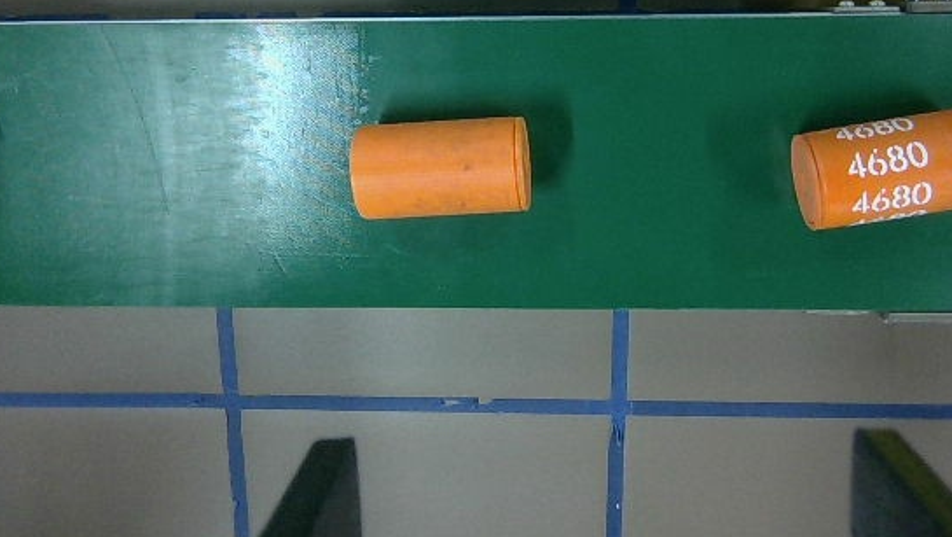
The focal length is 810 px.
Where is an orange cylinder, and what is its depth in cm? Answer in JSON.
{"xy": [930, 163], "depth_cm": 37.2}
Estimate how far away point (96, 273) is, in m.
0.430
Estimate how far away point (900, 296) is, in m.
0.415
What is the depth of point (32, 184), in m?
0.423
